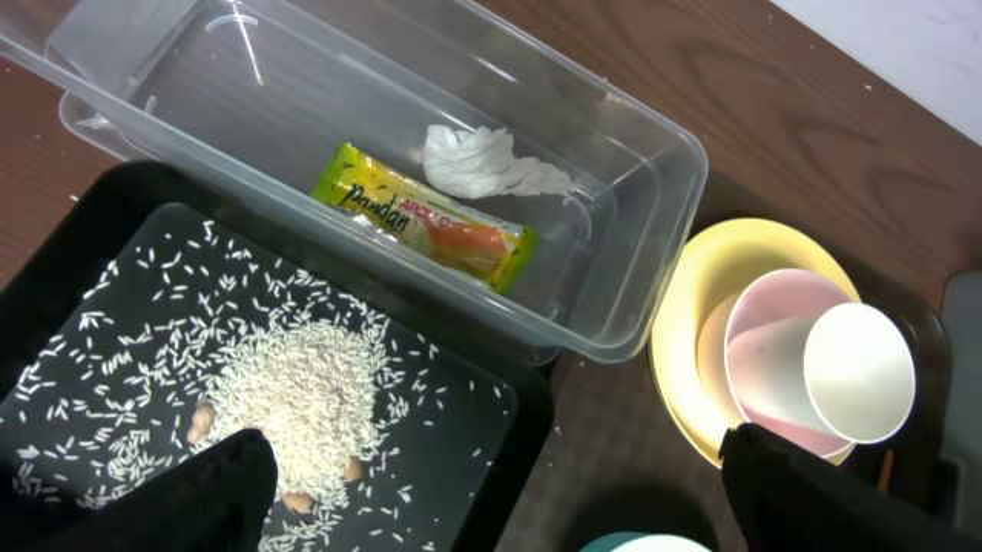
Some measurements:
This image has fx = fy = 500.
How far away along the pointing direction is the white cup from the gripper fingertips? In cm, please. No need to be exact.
15 cm
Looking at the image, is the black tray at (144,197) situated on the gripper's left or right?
left
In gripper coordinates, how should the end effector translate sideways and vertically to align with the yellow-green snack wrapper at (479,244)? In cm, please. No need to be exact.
left by 1 cm / down by 5 cm
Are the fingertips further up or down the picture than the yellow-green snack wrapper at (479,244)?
down
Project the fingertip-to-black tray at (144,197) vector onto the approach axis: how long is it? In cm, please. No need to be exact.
20 cm
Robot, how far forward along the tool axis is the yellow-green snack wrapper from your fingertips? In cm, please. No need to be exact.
22 cm
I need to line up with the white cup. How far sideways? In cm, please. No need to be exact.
right by 18 cm
